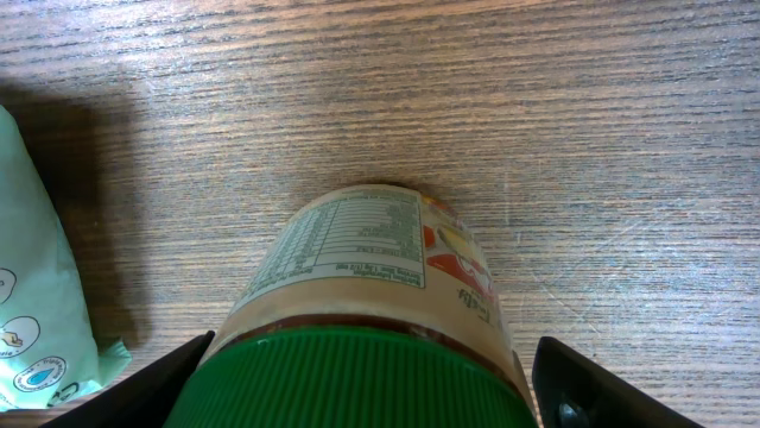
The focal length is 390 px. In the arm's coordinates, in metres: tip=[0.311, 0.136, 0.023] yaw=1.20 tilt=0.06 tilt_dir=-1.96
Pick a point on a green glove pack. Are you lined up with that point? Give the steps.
Green glove pack: at (54, 369)
Where the gripper would land: (382, 274)
Gap right in the image ≈ -0.102 m
Gap up in the image ≈ -0.024 m
Image right, in the arm's axes = (cos(yaw), sin(yaw)) = (cos(1.20), sin(1.20)) = (0.362, 0.932)
Image up, in the arm's axes = (-sin(yaw), cos(yaw)) = (-0.932, 0.362)
Move = gap right × image right + gap up × image up = -0.102 × (0.362, 0.932) + (-0.024) × (-0.932, 0.362) = (-0.015, -0.104) m
Goal = tip + move = (0.311, 0.136) + (-0.015, -0.104) = (0.296, 0.032) m
Length of the move = √((-0.015)² + (-0.104)²) = 0.105 m
Lined up (within 0.02 m)? 0.105 ≥ 0.02, so no
